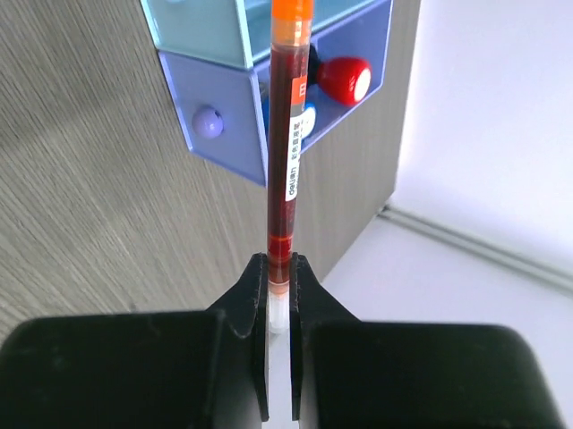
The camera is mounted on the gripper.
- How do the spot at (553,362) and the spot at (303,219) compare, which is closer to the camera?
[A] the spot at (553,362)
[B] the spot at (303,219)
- B
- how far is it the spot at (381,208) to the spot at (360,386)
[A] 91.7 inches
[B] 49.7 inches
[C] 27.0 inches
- C
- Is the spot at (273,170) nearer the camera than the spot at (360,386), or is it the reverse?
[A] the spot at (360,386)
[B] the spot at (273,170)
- A
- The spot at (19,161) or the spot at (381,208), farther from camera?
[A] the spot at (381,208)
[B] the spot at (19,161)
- A
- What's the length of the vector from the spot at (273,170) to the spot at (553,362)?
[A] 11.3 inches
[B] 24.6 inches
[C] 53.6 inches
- B
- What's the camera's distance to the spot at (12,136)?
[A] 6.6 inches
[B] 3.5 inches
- A
